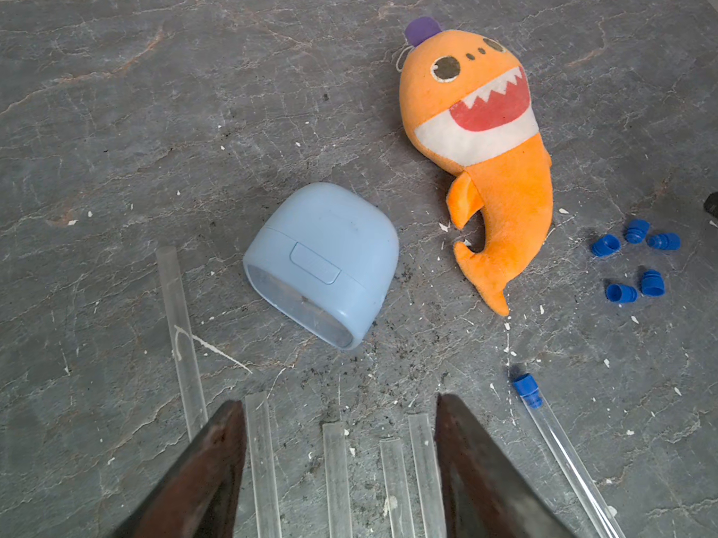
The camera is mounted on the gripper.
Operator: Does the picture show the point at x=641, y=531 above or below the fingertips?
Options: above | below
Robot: below
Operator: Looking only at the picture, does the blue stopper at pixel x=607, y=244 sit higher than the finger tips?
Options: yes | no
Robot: yes
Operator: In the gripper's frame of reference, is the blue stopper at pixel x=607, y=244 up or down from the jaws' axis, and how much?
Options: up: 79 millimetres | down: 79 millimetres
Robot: down: 79 millimetres
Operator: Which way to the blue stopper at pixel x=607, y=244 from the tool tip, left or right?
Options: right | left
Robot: right
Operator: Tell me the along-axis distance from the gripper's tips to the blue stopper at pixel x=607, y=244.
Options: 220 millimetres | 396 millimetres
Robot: 220 millimetres
